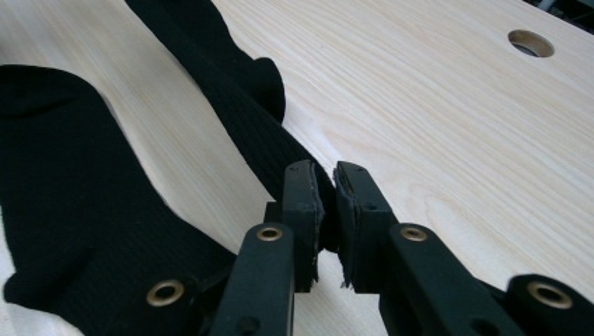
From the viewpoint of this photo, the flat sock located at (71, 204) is 183 millimeters away.
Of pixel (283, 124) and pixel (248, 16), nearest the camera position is pixel (283, 124).
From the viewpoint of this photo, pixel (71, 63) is 251 millimeters away.
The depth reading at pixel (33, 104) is 221 millimeters.
